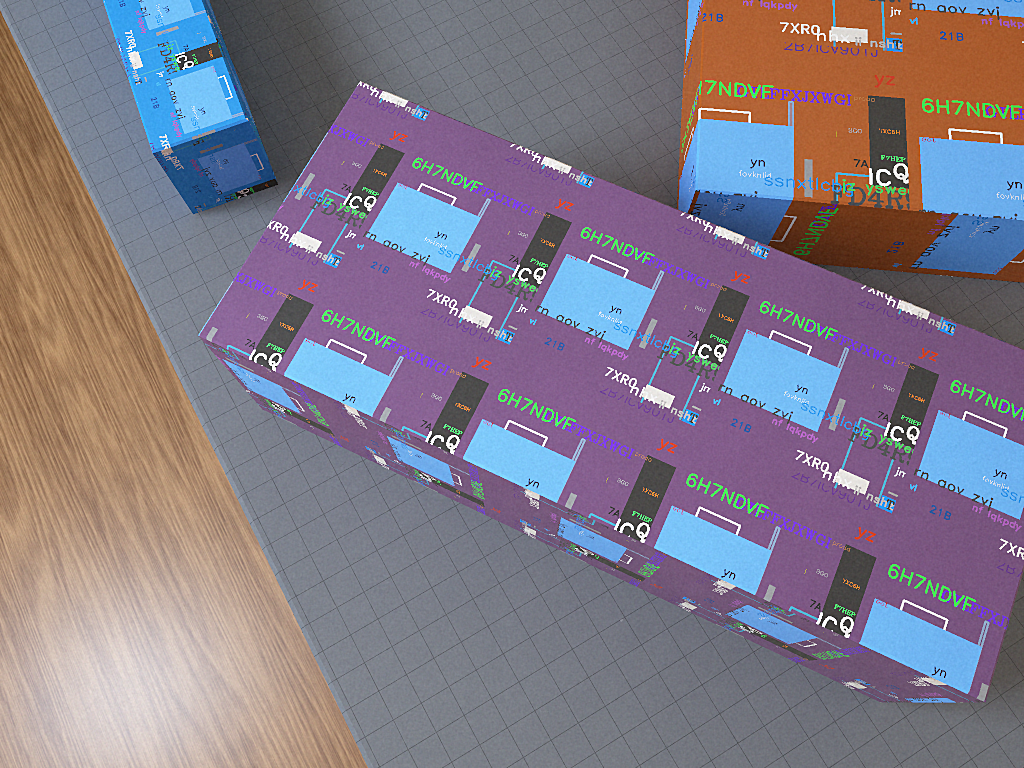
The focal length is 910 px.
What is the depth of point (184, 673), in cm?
99.5
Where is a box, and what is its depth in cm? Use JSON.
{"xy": [646, 396], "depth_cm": 27.7}
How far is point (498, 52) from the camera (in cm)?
41.4
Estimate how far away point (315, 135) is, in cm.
40.0
